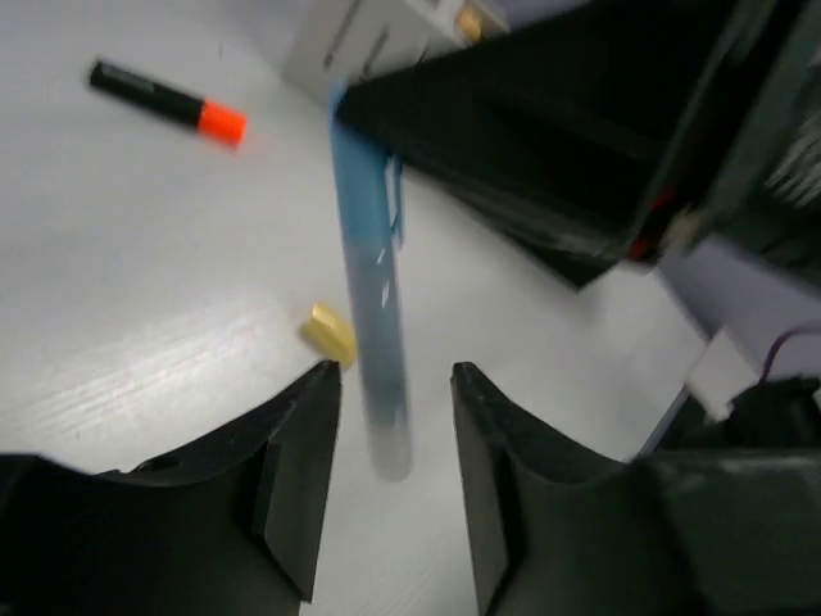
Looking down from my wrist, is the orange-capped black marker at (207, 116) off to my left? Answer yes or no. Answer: yes
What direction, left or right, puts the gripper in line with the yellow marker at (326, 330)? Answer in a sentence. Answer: Relative to my fingers, the yellow marker at (326, 330) is on my left.
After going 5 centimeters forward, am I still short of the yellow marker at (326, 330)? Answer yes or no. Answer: yes
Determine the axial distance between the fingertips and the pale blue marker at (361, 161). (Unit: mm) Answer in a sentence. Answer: The approach-axis offset between the TCP and the pale blue marker at (361, 161) is 33 millimeters.
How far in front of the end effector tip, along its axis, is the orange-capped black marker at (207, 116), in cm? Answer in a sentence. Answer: Measured along the approach axis, the fingertips are short of the orange-capped black marker at (207, 116) by 26.9 centimeters.
